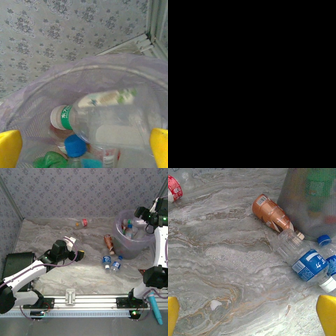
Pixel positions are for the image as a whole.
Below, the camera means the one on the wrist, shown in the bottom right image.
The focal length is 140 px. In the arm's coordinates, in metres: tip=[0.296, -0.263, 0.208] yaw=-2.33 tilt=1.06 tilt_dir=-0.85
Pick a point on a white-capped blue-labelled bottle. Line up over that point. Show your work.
White-capped blue-labelled bottle: pixel (302, 260)
Going straight down, the gripper lands at: (230, 330)
Gap right in the image: about 0.141 m
Gap up in the image: about 0.124 m
Image right, in the arm's axes = (cos(yaw), sin(yaw)) = (cos(-2.33), sin(-2.33)) = (-0.688, -0.725)
Image up, in the arm's axes = (-sin(yaw), cos(yaw)) = (0.725, -0.688)
Move = gap right * image right + gap up * image up = 0.141 * (-0.688, -0.725) + 0.124 * (0.725, -0.688) = (-0.007, -0.188) m
Goal = tip + move = (0.296, -0.263) + (-0.007, -0.188) = (0.289, -0.451) m
Distance to move = sqrt((-0.007)^2 + (-0.188)^2) = 0.188 m
Lined up already (within 0.02 m)? 0.188 >= 0.02, so no
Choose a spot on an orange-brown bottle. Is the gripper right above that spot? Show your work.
Orange-brown bottle: pixel (271, 211)
Going straight down, the gripper lands at: (230, 330)
Gap right in the image: about 0.086 m
Gap up in the image: about 0.264 m
Image right, in the arm's axes = (cos(yaw), sin(yaw)) = (cos(-2.33), sin(-2.33)) = (-0.688, -0.725)
Image up, in the arm's axes = (-sin(yaw), cos(yaw)) = (0.725, -0.688)
Move = gap right * image right + gap up * image up = 0.086 * (-0.688, -0.725) + 0.264 * (0.725, -0.688) = (0.132, -0.244) m
Goal = tip + move = (0.296, -0.263) + (0.132, -0.244) = (0.428, -0.507) m
Distance to move = sqrt(0.132^2 + (-0.244)^2) = 0.277 m
Lined up (within 0.02 m)? 0.277 >= 0.02, so no
